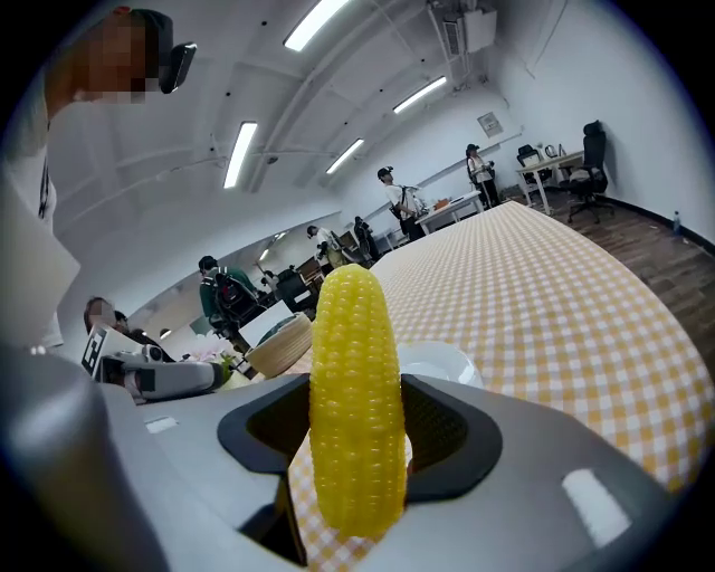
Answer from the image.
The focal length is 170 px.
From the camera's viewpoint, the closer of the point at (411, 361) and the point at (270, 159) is the point at (411, 361).
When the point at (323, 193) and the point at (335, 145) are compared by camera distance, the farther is the point at (323, 193).
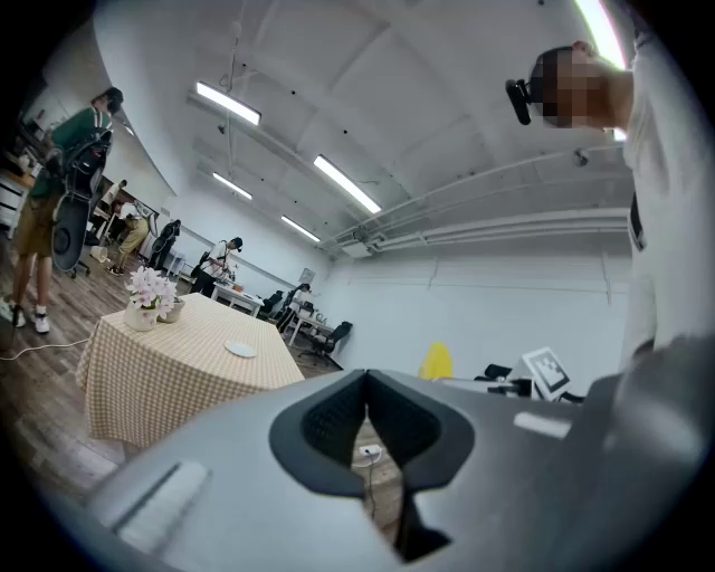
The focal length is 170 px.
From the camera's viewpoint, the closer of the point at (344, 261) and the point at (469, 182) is the point at (469, 182).
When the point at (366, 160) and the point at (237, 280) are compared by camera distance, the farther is the point at (237, 280).
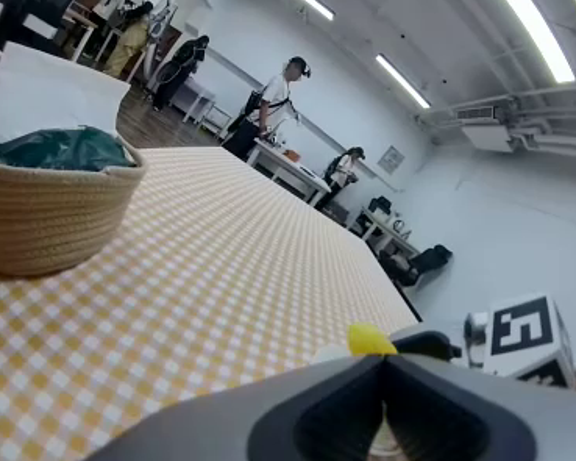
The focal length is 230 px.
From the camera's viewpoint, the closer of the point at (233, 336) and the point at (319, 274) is the point at (233, 336).
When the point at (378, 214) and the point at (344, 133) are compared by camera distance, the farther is the point at (344, 133).
